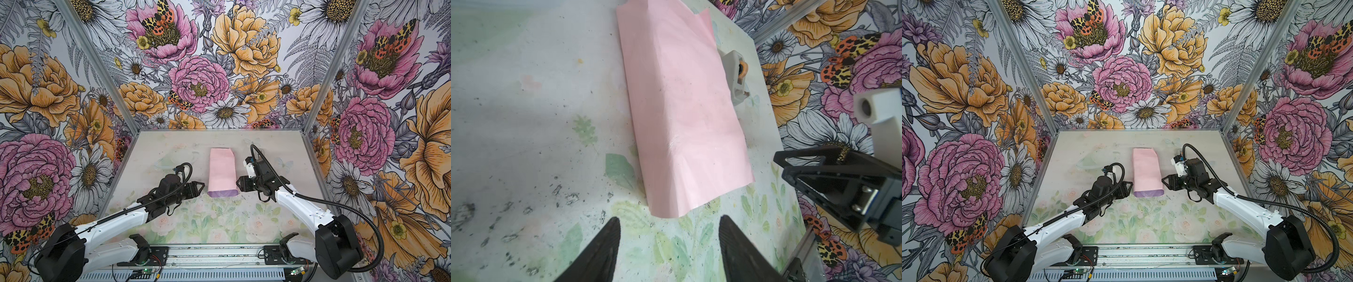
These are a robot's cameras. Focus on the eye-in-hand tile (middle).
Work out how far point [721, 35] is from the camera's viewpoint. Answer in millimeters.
It's about 481 mm away.
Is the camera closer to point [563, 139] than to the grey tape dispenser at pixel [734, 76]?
yes
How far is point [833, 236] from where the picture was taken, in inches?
21.1 in or so.
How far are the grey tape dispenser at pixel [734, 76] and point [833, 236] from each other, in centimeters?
62.2 cm or so.
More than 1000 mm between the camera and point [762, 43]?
no
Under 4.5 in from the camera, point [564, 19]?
no
